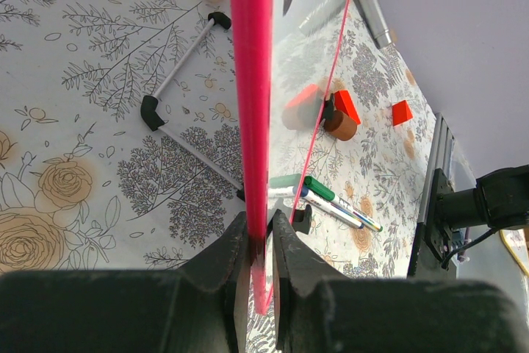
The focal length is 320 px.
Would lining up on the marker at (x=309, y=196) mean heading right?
Yes
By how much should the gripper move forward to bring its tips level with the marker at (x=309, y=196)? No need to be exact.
Approximately 4 inches.
